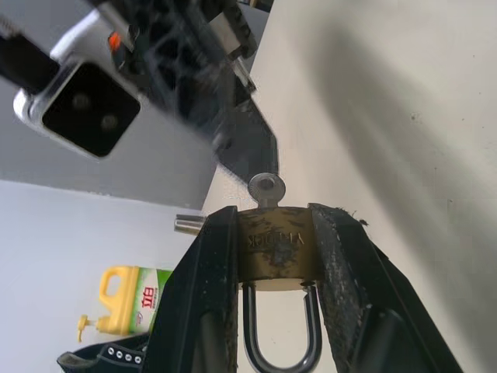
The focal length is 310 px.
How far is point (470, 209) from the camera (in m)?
0.13
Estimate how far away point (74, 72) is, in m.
0.14
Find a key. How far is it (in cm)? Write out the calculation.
Position in the image: (265, 189)
Edge pixels: (248, 190), (285, 190)
Span in pixels = 285 − 248 = 37 px
Real span ≈ 1.3 cm
Depth = focal length × real span / span in pixels = 310 × 1.3 / 37 = 10.9 cm
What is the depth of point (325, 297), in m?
0.08
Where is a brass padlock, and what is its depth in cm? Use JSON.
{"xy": [273, 252], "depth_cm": 8.4}
